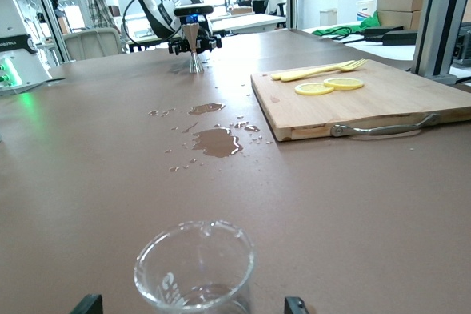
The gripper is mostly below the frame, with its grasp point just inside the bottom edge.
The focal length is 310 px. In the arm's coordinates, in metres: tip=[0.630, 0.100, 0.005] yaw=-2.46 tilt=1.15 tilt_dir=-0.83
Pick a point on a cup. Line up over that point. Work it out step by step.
Cup: pixel (193, 272)
Where the gripper would land: (199, 312)
Gap right in the picture ≈ -0.002 m
Gap up in the picture ≈ 0.021 m
Picture right, in the arm's axes = (cos(yaw), sin(yaw)) = (cos(-2.46), sin(-2.46)) = (-0.777, -0.630)
Picture up, in the arm's axes = (-sin(yaw), cos(yaw)) = (0.630, -0.777)
Move = gap right * picture right + gap up * picture up = -0.002 * (-0.777, -0.630) + 0.021 * (0.630, -0.777) = (0.015, -0.015) m
New position = tip + move = (0.630, 0.100) + (0.015, -0.015) = (0.645, 0.085) m
Length of the move = sqrt(0.015^2 + (-0.015)^2) = 0.021 m
Lined up before moving (within 0.02 m)? 0.021 >= 0.02, so no
